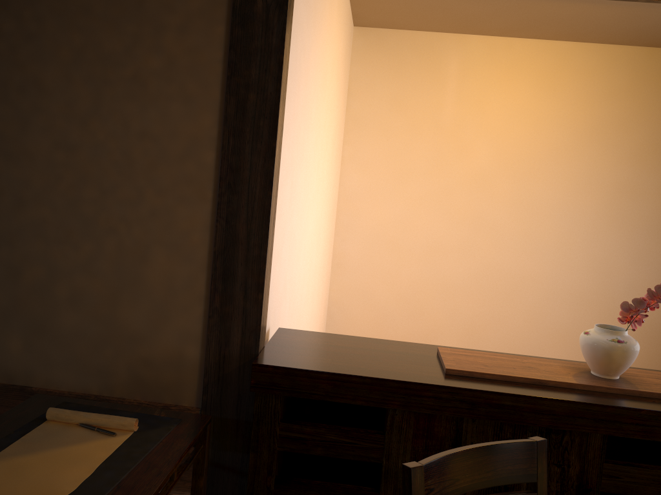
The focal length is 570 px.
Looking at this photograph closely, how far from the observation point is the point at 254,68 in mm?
1865

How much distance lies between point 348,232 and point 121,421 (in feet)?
12.7

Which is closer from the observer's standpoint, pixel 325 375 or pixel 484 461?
pixel 484 461

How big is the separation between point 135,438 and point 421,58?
445 cm

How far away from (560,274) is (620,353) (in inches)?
142

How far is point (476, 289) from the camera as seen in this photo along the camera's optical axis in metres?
5.37

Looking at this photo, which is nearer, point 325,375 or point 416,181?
point 325,375

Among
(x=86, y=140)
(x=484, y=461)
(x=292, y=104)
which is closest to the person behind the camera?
(x=484, y=461)

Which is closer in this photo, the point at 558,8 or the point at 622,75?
the point at 558,8

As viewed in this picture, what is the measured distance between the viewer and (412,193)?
5.36 meters

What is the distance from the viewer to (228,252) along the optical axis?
1913mm

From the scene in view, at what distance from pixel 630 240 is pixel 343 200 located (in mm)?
2646

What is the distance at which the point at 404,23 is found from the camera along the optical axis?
16.6 ft

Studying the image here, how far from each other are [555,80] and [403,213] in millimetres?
1820

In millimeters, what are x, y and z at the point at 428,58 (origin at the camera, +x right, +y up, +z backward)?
(900, 1584, -5264)

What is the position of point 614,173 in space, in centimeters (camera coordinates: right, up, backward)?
(257, 53, -519)

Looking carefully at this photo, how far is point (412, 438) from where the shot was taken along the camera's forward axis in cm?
182

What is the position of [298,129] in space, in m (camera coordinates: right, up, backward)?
(-0.14, 0.45, -2.55)

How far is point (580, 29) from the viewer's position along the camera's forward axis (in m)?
4.78

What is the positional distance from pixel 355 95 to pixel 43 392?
4.00 meters

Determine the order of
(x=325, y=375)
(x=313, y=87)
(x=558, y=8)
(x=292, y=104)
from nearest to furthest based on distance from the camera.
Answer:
(x=325, y=375), (x=292, y=104), (x=313, y=87), (x=558, y=8)

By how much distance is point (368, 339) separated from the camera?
2.24 m

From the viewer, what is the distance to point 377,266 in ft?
17.8
